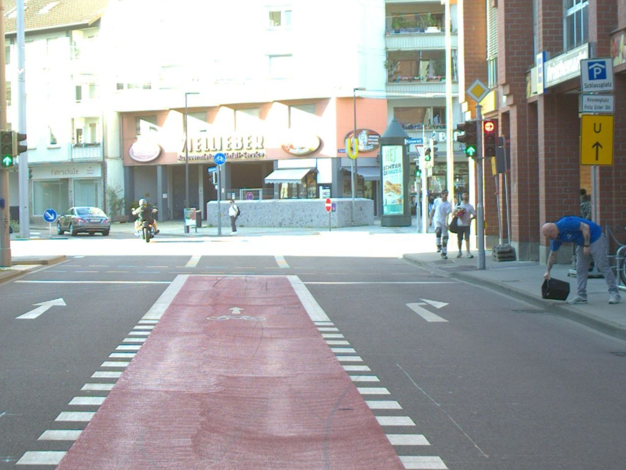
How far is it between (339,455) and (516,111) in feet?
114

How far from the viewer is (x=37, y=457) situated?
1010 cm

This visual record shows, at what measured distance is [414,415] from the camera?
1250 cm

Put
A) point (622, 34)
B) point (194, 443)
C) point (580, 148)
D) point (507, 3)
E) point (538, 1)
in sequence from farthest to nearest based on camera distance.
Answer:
1. point (507, 3)
2. point (538, 1)
3. point (580, 148)
4. point (622, 34)
5. point (194, 443)

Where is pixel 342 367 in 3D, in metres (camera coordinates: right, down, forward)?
(0.27, 1.24, 16.08)

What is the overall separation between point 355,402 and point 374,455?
8.95 ft

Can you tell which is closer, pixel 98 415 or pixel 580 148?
pixel 98 415

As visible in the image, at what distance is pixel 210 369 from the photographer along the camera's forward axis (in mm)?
15602

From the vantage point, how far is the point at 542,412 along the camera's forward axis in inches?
505

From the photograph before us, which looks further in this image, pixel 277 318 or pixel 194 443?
pixel 277 318

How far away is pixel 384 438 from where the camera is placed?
11.2m

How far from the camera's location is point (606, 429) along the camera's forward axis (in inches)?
465

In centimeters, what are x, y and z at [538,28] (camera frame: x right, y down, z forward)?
(531, -484, 4031)

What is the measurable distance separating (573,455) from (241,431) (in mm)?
2223

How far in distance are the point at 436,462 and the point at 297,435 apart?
1417 millimetres

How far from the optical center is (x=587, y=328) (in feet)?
70.8

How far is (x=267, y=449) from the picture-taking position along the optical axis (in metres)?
10.5

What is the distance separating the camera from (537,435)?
11312 millimetres

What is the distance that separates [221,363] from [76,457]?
6081mm

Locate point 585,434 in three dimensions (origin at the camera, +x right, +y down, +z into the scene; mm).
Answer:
(1829, 1333, 11518)

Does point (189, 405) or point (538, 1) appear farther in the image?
point (538, 1)

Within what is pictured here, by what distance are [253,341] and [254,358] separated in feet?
6.40

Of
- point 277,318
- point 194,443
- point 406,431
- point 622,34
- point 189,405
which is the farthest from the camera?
point 622,34
